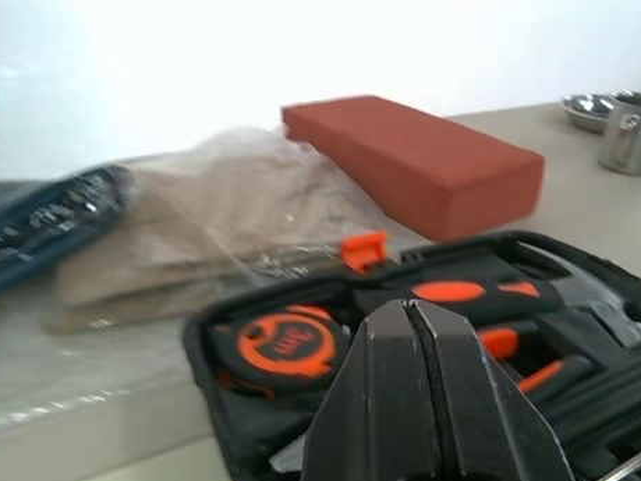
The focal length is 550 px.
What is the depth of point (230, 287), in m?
0.316
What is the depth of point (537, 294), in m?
0.305
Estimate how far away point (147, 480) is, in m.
0.224
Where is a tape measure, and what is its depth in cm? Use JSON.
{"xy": [290, 349], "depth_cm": 25.3}
